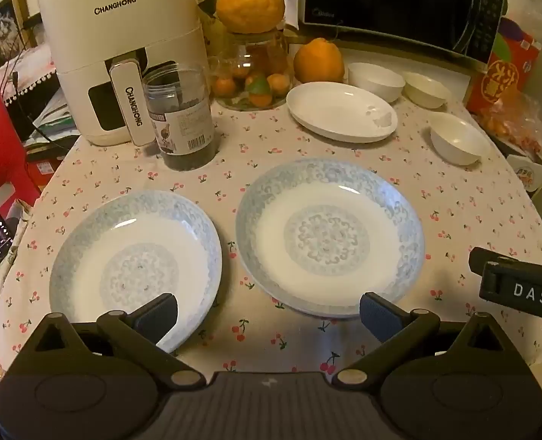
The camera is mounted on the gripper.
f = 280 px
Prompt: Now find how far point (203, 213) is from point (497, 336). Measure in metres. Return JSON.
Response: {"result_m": 0.237}

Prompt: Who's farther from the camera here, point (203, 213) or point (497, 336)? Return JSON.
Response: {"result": "point (203, 213)"}

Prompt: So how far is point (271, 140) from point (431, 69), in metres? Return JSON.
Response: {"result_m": 0.487}

